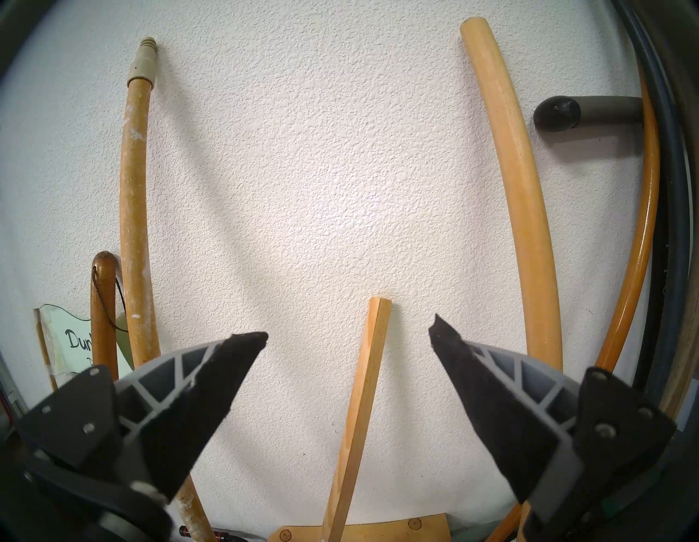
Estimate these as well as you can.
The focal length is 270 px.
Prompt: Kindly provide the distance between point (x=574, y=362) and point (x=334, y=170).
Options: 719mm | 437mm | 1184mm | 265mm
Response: 437mm

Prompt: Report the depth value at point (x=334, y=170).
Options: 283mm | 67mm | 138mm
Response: 283mm

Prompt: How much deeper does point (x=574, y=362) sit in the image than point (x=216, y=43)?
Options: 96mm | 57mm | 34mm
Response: 96mm

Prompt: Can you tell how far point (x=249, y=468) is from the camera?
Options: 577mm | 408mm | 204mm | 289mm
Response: 408mm

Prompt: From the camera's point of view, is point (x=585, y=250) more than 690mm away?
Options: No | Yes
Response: No

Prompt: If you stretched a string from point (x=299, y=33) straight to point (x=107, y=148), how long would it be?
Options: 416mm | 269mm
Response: 269mm

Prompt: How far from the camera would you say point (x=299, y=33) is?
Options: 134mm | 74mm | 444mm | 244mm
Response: 244mm

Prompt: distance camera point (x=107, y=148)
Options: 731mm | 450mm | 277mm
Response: 277mm

